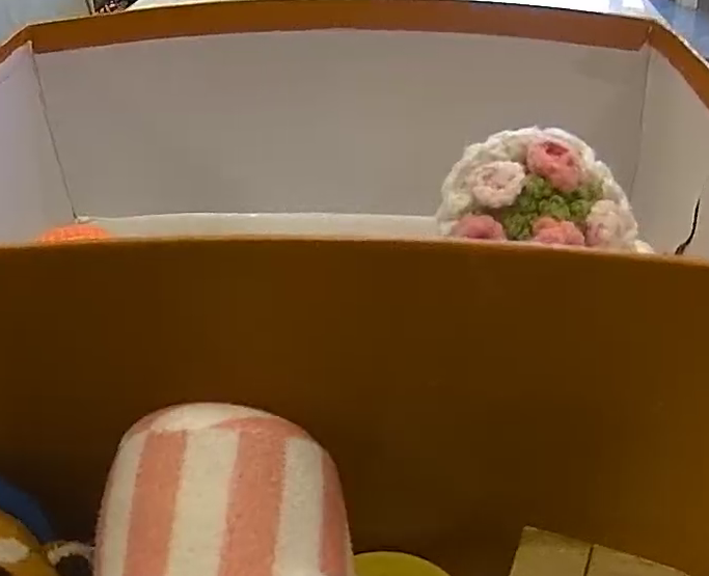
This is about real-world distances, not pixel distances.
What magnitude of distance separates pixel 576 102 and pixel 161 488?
28.8cm

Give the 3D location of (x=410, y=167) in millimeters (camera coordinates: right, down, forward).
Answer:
(28, -59, 374)

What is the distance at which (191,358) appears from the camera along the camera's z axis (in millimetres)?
174

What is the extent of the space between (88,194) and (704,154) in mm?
291

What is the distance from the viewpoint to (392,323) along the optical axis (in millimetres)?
166

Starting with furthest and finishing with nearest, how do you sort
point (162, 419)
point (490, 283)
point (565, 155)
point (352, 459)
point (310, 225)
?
1. point (310, 225)
2. point (565, 155)
3. point (352, 459)
4. point (490, 283)
5. point (162, 419)

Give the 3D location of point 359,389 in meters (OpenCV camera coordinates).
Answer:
(0.001, 0.023, 0.177)

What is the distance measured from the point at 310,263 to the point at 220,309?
23 mm

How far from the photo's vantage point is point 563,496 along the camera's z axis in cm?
19.4

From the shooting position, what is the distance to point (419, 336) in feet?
0.548

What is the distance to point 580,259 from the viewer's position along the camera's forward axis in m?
0.154

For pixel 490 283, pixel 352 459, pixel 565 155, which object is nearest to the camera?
pixel 490 283

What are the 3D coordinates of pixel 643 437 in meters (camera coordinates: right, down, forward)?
(0.072, 0.033, 0.181)

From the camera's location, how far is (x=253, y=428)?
0.135 meters

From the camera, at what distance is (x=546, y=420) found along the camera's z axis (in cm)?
17.9

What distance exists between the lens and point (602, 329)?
163mm

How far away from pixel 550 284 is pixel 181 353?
0.271 ft

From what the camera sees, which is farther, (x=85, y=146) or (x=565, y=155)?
(x=85, y=146)

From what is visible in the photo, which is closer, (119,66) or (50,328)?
(50,328)

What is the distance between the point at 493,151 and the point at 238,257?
110 millimetres

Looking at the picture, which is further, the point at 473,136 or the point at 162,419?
the point at 473,136

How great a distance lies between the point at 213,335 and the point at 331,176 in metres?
0.219

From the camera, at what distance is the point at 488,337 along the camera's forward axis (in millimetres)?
166
